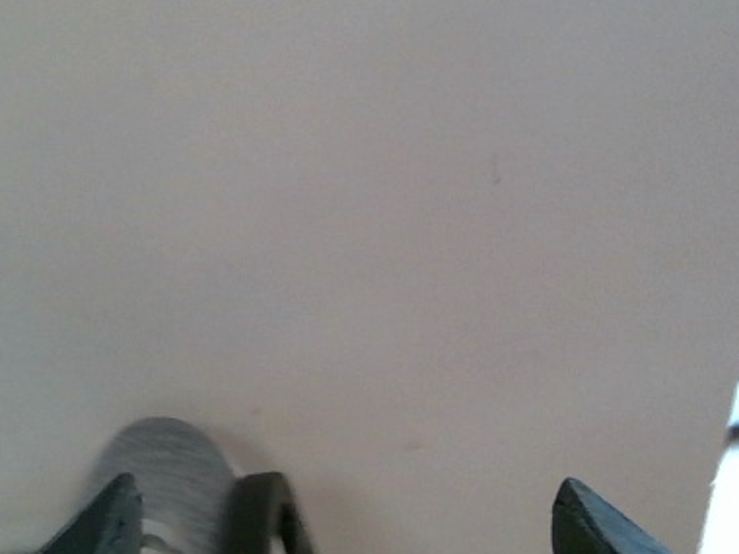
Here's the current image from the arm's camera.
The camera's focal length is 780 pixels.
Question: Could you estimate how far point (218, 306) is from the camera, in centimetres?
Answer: Approximately 34.6 centimetres.

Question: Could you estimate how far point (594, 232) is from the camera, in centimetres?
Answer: Approximately 35.1 centimetres.

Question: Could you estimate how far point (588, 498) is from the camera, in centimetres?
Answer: Approximately 9.4 centimetres.

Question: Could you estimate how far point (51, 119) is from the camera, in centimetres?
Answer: Approximately 28.5 centimetres.

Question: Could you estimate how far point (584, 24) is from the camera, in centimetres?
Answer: Approximately 29.3 centimetres.

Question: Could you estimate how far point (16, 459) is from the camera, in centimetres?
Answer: Approximately 38.6 centimetres.

